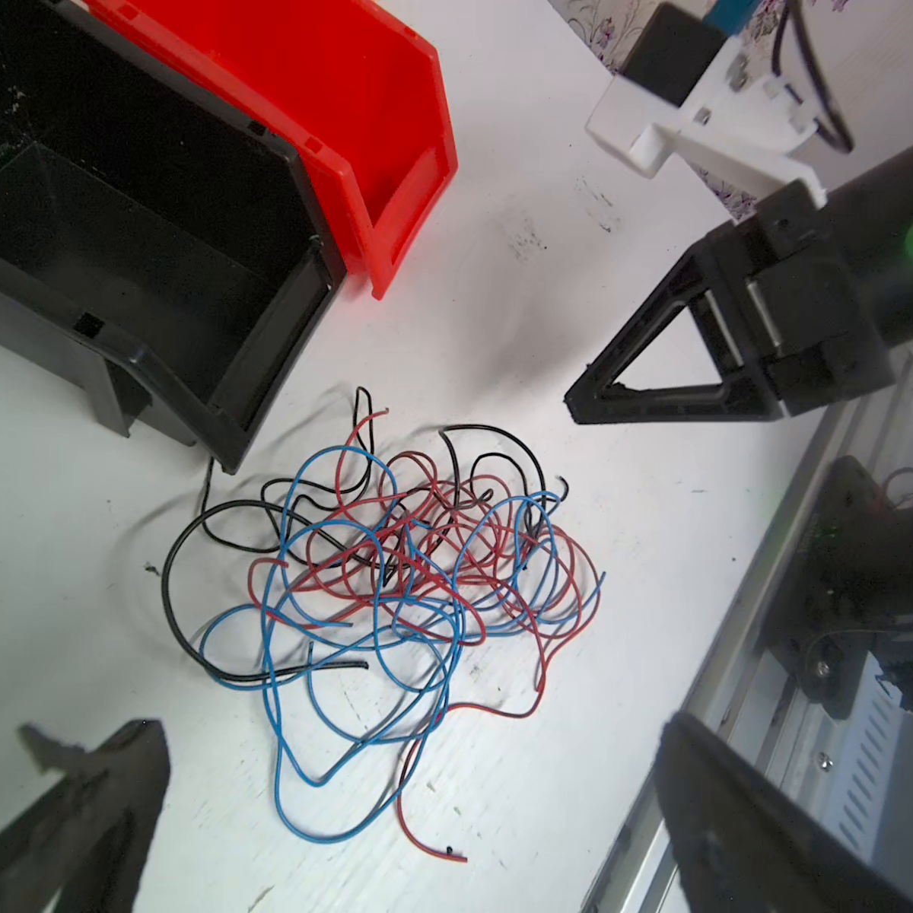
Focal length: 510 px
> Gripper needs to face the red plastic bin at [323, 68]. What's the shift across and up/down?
left: 5.3 cm, then up: 14.0 cm
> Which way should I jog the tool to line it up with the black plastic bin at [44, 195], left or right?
left
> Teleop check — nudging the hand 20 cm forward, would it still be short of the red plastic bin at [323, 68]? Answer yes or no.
yes
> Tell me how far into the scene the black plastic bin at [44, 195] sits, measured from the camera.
25.1 cm
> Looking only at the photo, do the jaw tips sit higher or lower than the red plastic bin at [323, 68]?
lower
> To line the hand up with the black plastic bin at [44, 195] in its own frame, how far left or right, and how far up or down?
left: 18.1 cm, then up: 7.9 cm
